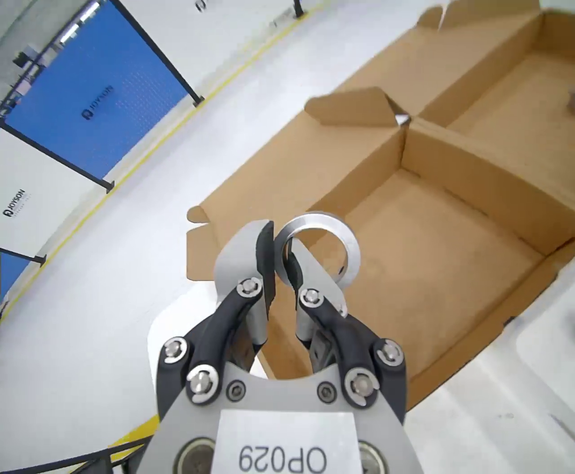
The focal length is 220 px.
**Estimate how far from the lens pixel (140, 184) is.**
about 2.03 meters

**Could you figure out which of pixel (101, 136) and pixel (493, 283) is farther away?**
pixel (101, 136)

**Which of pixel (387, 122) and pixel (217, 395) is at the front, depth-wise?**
pixel (217, 395)

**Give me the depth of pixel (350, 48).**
about 1.60 meters

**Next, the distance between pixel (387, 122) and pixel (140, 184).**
about 2.33 meters

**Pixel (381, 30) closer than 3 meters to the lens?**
yes

